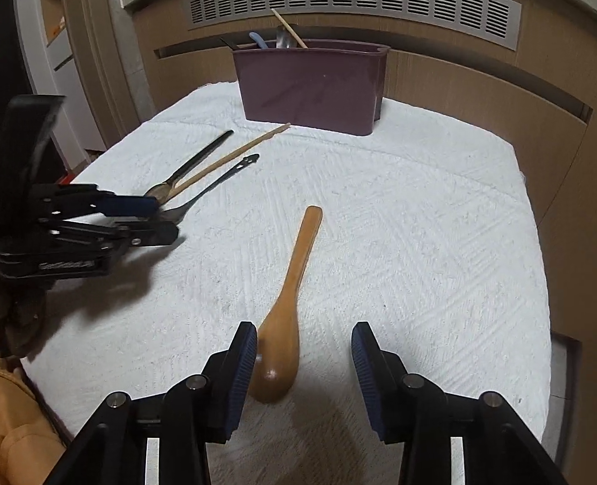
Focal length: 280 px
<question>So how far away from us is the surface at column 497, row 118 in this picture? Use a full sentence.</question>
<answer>From the viewpoint of this photo, the surface at column 497, row 118 is 30.7 centimeters away.</answer>
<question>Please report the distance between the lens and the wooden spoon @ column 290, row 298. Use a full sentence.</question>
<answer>The wooden spoon @ column 290, row 298 is at a depth of 16.6 centimeters.</answer>
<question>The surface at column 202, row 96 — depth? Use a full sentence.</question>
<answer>From where the picture was taken, the surface at column 202, row 96 is about 46.4 centimeters away.</answer>
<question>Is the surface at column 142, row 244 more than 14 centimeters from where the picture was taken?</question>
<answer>Yes</answer>
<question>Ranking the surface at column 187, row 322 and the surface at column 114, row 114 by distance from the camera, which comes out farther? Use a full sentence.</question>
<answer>Comparing the surface at column 114, row 114 and the surface at column 187, row 322, the more distant object is the surface at column 114, row 114.</answer>
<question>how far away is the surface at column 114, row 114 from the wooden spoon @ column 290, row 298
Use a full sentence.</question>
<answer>distance from the wooden spoon @ column 290, row 298 to the surface at column 114, row 114 is roughly 69.5 centimeters</answer>
